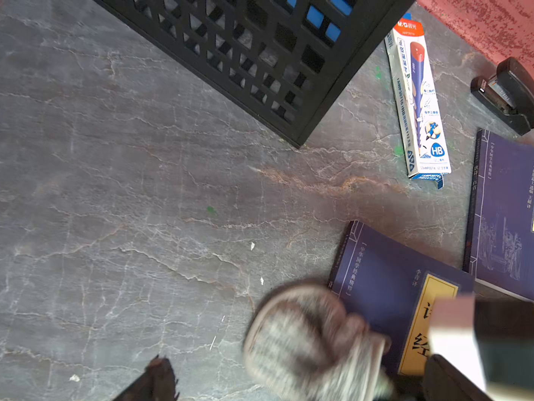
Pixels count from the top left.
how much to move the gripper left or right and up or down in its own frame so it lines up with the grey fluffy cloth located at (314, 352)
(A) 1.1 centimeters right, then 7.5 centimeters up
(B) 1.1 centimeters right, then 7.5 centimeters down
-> B
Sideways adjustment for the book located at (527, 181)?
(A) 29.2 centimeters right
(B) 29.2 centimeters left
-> A
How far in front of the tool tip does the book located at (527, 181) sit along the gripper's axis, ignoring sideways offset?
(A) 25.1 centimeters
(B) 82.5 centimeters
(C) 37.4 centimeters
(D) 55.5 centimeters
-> A
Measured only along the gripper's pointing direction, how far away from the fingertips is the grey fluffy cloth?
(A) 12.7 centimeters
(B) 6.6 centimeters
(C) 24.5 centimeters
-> B
